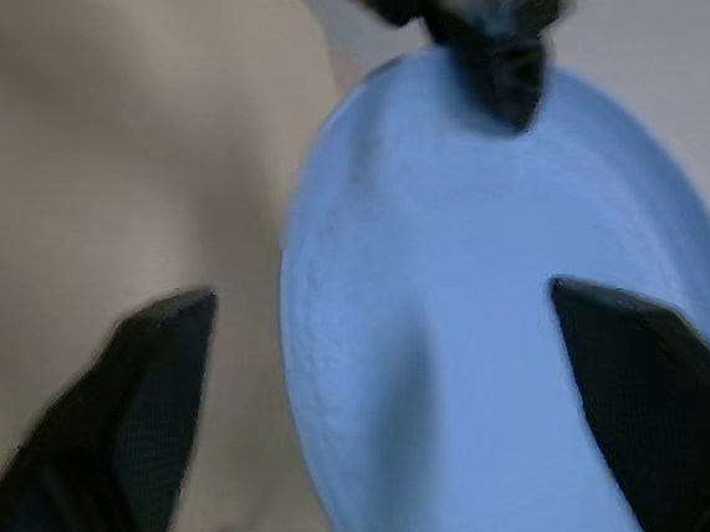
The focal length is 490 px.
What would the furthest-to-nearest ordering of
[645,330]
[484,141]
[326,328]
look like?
[484,141]
[326,328]
[645,330]

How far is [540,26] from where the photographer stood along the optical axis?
0.150 m

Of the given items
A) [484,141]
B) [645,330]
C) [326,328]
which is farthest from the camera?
[484,141]

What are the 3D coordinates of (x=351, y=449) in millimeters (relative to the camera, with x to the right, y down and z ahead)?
(-1, 44, 117)

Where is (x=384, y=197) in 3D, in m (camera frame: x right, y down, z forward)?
(0.009, -0.021, 0.148)

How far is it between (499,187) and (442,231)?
0.040 meters

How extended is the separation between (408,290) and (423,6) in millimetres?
98

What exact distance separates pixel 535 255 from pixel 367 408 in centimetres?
9.1

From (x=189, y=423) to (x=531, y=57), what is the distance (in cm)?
14.3

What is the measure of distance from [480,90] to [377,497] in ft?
0.436

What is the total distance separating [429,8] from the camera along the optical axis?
16.2cm

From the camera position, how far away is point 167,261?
252mm

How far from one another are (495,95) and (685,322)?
11.0 centimetres

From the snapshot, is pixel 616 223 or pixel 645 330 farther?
pixel 616 223

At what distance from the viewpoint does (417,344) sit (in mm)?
139

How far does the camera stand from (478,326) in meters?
0.149

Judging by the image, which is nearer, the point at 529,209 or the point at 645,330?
the point at 645,330

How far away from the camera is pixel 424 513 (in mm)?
123

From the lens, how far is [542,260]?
179 mm

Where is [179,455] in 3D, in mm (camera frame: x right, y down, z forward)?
(-28, 30, 77)

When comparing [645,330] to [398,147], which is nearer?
[645,330]

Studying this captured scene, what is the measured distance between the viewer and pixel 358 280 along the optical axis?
0.135 m

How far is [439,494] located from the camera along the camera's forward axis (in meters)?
0.128
